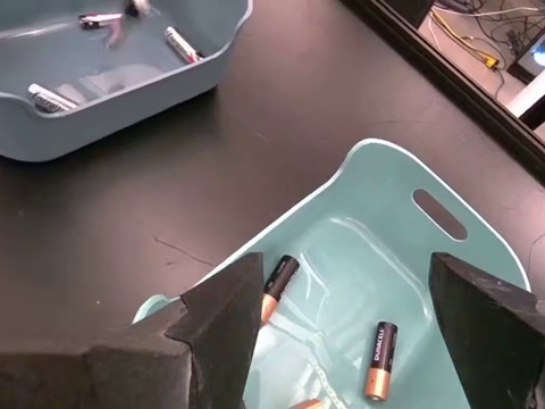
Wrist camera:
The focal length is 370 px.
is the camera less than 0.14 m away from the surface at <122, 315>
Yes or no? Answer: No
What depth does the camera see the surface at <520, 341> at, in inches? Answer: 2.5 in
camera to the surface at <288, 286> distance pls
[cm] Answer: 28.4 cm
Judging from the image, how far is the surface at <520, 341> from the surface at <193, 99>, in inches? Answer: 13.1 in
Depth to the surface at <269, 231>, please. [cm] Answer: 24.3 cm
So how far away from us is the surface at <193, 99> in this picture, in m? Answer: 0.349 m
